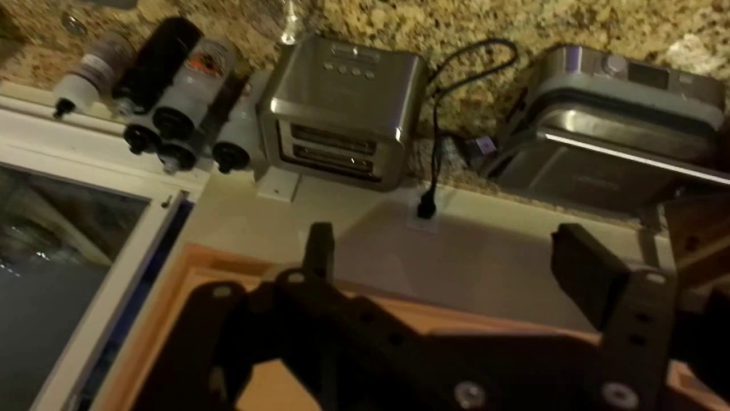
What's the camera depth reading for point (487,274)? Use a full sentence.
Point (487,274) lies at roughly 0.801 m from the camera.
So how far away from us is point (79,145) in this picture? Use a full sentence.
From the viewpoint of this photo, point (79,145) is 0.860 m away.
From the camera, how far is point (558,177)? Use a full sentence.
Point (558,177) lies at roughly 0.715 m from the camera.
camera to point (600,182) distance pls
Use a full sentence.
The camera is separated from point (600,182) by 0.707 m.
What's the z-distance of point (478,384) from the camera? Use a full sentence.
The camera is separated from point (478,384) by 0.071 m.
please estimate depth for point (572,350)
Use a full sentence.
Point (572,350) has a depth from the camera of 0.092 m.
